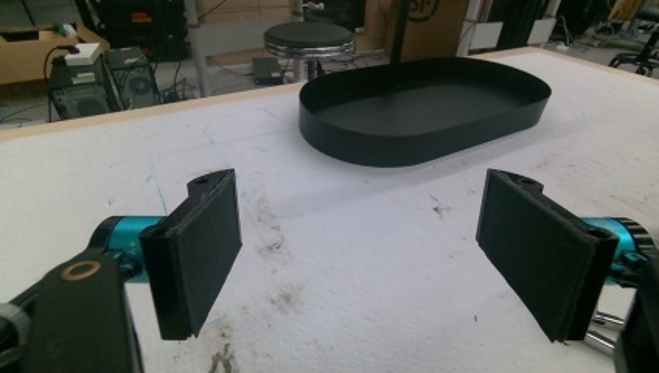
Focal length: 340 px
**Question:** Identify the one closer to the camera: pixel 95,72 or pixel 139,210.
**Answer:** pixel 139,210

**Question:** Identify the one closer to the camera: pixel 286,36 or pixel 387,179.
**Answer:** pixel 387,179

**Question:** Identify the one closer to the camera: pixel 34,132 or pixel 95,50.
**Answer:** pixel 34,132

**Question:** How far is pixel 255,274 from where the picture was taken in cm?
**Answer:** 19cm

